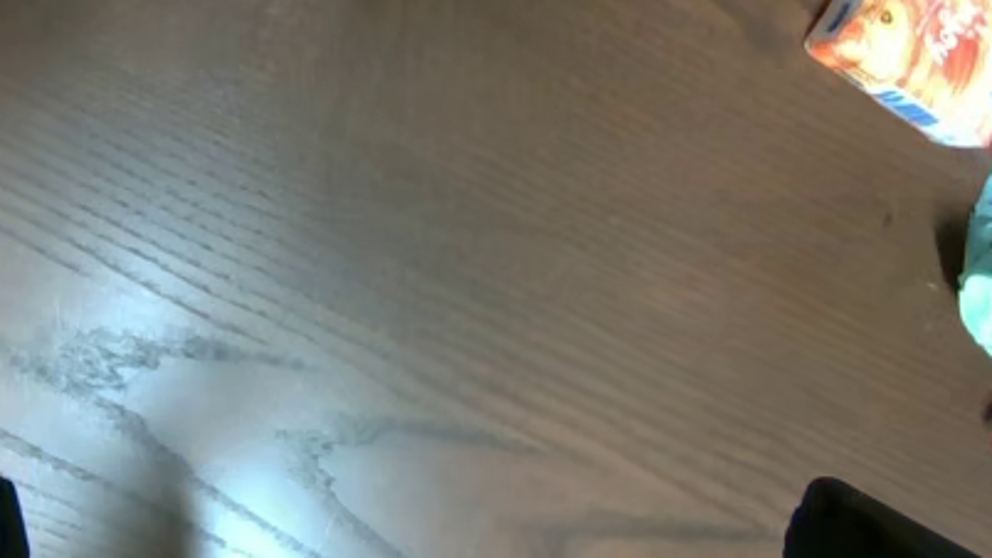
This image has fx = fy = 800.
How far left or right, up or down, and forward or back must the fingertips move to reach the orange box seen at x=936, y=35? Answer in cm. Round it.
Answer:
19 to the right, 1 up, 22 forward
